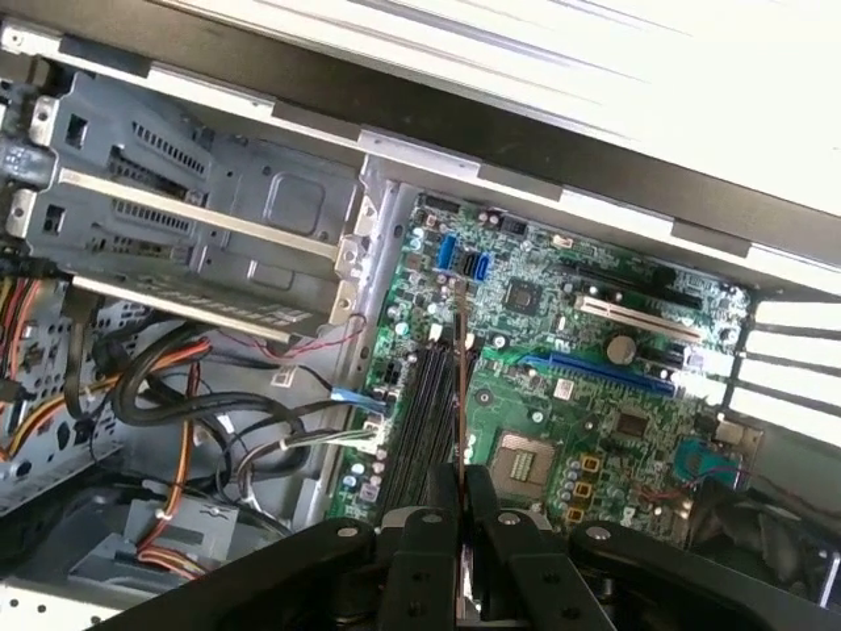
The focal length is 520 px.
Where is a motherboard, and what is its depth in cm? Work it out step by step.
Position in the image: (599, 345)
Edges: (373, 352), (710, 431)
Span in pixels = √((710 - 373)² + (431 - 352)²) = 346 px
Real span ≈ 23.8 cm
Distance = focal length × real span / span in pixels = 520 × 23.8 / 346 = 35.8 cm
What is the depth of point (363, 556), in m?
0.102
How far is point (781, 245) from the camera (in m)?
0.192
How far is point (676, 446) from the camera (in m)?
0.359
